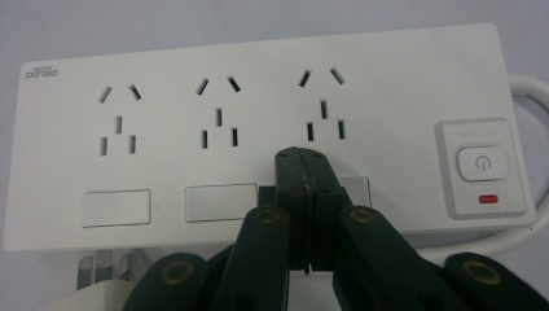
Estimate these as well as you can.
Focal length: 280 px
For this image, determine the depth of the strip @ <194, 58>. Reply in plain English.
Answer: About 12.4 cm from the camera.
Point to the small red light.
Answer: <487, 198>
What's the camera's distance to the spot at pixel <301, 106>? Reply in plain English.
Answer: 11.7 cm, roughly.
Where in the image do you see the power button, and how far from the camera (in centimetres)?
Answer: <482, 163>, 10.7 cm
